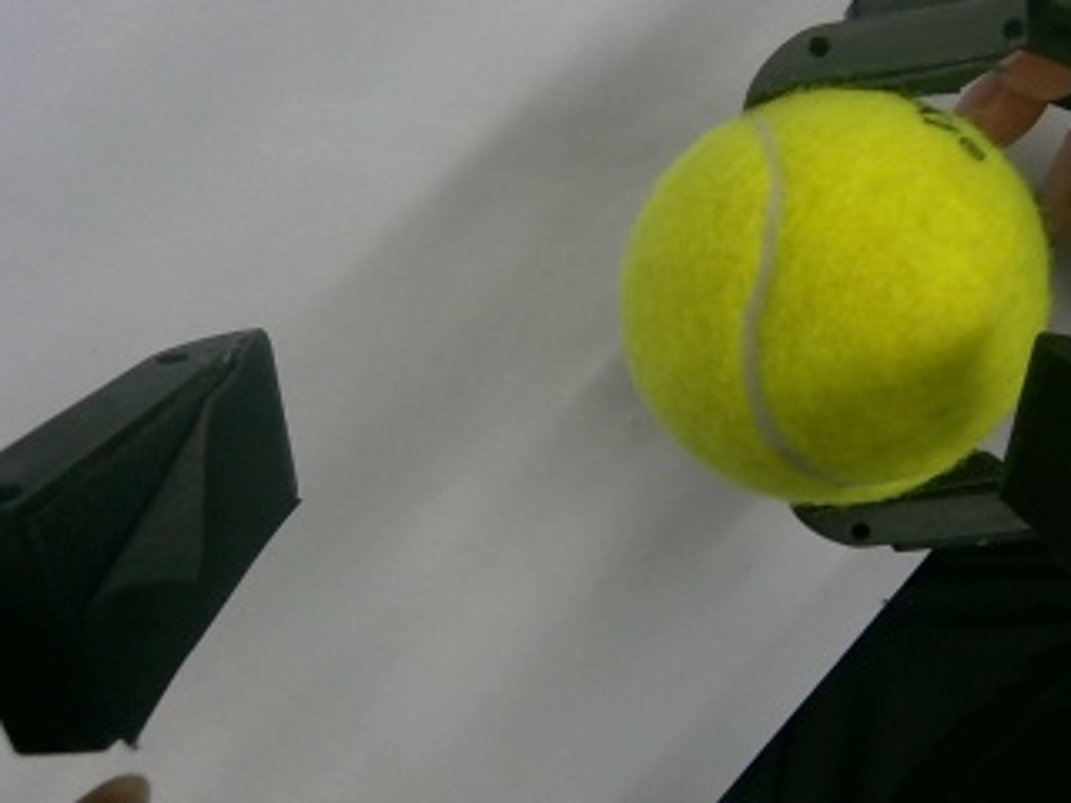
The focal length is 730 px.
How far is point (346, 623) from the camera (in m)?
0.180
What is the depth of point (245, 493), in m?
0.079
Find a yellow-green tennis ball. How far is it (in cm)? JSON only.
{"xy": [835, 272], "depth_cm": 9.5}
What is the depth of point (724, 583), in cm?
20.8
